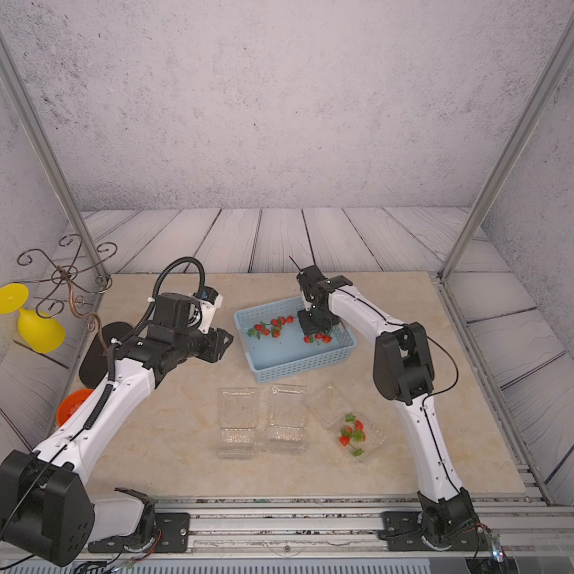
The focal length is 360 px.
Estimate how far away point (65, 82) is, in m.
0.822
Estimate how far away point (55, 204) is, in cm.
100.8
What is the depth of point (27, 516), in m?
0.421
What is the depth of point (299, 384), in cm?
97.3
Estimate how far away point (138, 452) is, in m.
0.860
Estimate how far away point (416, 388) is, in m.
0.656
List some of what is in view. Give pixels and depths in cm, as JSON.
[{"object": "dark wire jewellery stand", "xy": [67, 272], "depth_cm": 80.2}, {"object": "aluminium base rail", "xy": [215, 524], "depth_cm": 76.0}, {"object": "yellow plastic goblet", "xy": [40, 331], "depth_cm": 78.9}]
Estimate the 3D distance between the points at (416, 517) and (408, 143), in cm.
87.9
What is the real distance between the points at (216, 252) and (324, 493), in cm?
76.4
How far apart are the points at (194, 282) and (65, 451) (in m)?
0.837
